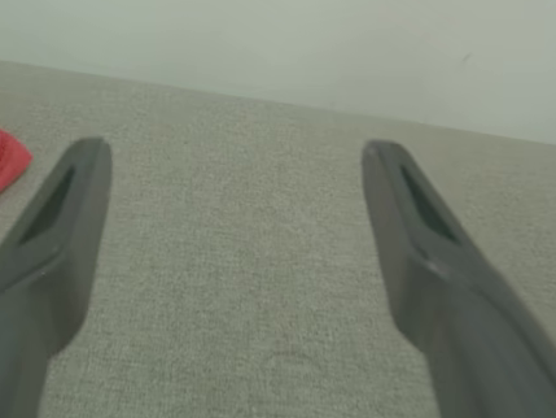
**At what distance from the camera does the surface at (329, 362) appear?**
About 10.1 inches.

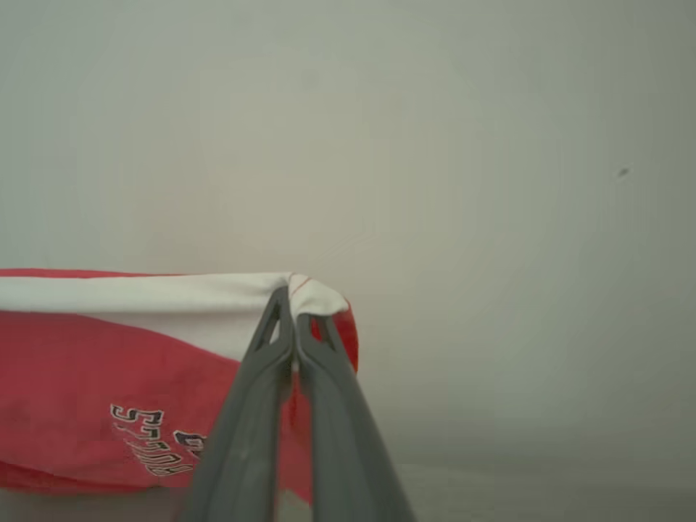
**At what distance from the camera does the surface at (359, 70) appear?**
About 13.2 inches.

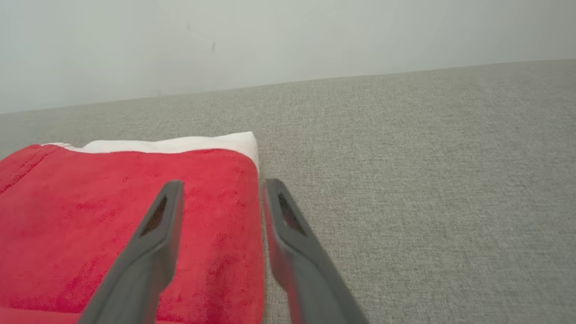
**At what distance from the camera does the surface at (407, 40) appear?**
About 20.3 inches.

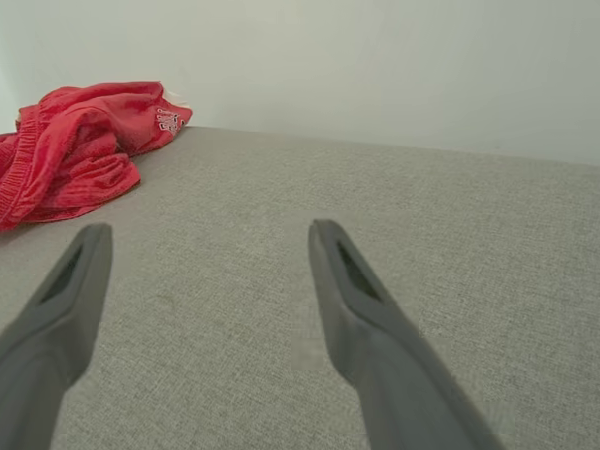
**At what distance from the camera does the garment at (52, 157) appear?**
About 15.1 inches.

